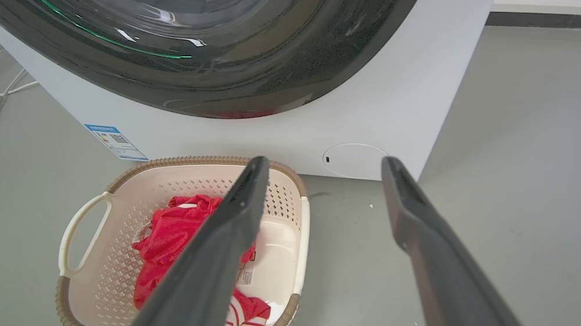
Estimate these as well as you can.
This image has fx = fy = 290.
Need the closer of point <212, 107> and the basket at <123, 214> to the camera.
It's point <212, 107>.
